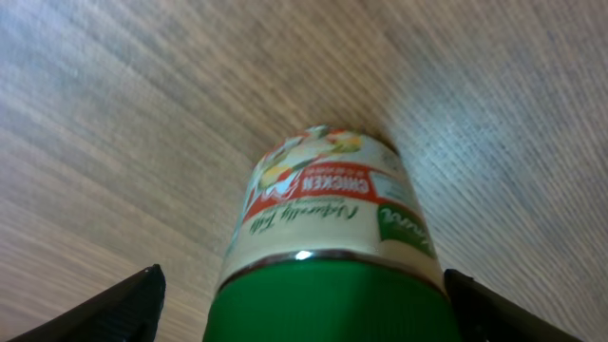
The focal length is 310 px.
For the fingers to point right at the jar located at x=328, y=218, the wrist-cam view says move up.
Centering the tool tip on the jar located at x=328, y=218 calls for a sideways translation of 7 millimetres to the right.
